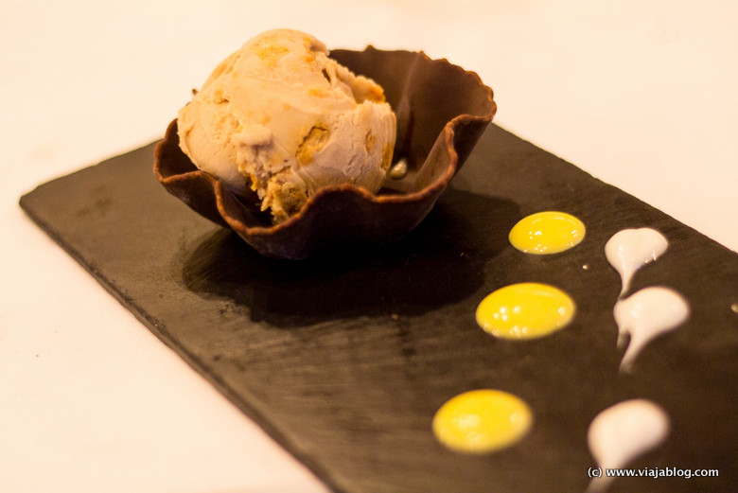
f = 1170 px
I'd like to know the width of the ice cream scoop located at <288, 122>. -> 2.2 inches
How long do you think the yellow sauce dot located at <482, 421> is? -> 0.9 inches
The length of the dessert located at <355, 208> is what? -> 3.1 inches
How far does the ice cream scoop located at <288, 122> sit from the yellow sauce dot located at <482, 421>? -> 3.5 inches
